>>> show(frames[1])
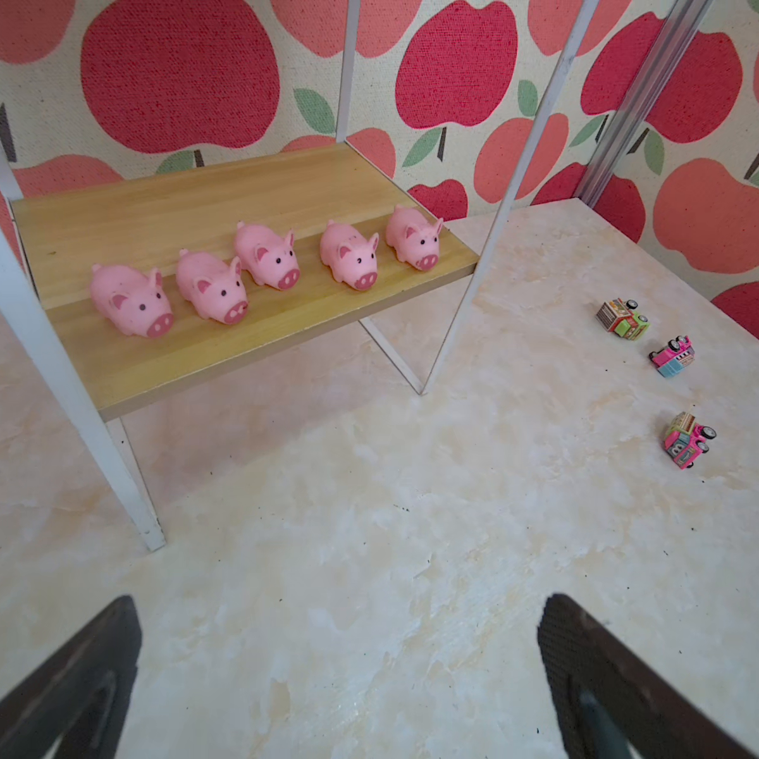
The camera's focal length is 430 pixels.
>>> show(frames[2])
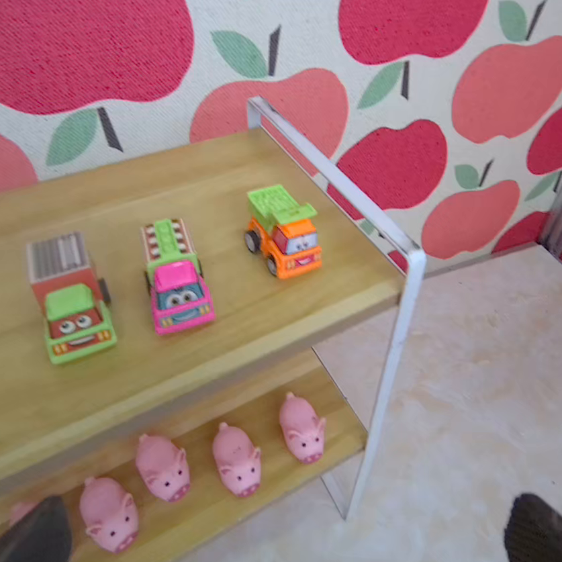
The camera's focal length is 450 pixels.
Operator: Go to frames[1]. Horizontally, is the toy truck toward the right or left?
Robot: right
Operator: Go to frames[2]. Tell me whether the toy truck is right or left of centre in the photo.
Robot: left
